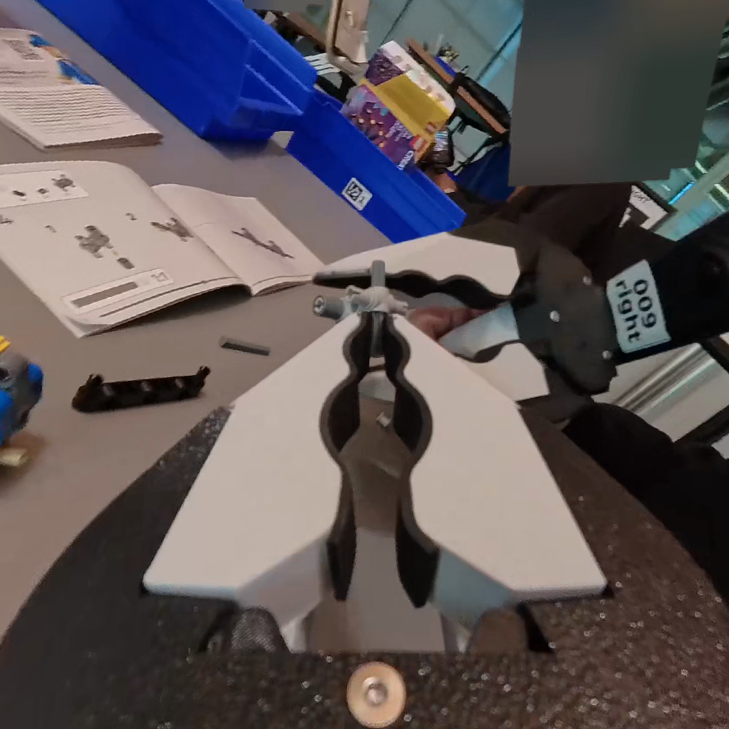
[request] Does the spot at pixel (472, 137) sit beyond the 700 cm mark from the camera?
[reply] no
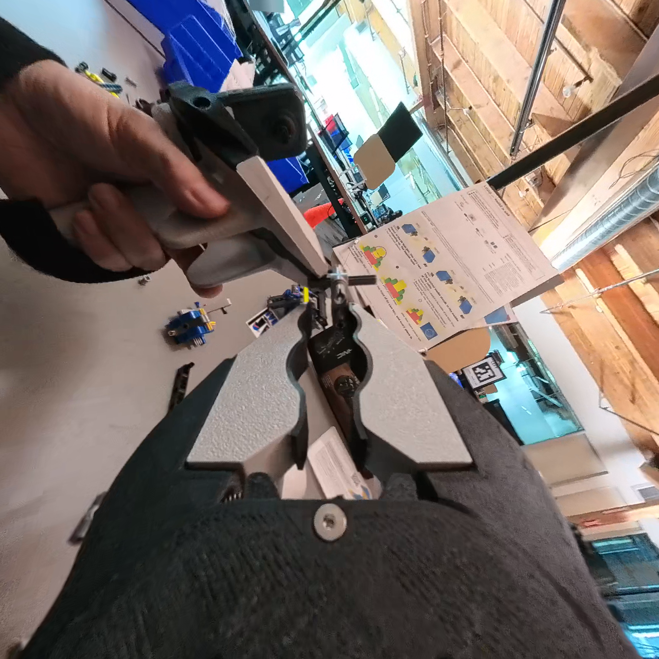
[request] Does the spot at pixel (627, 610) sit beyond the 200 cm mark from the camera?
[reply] yes
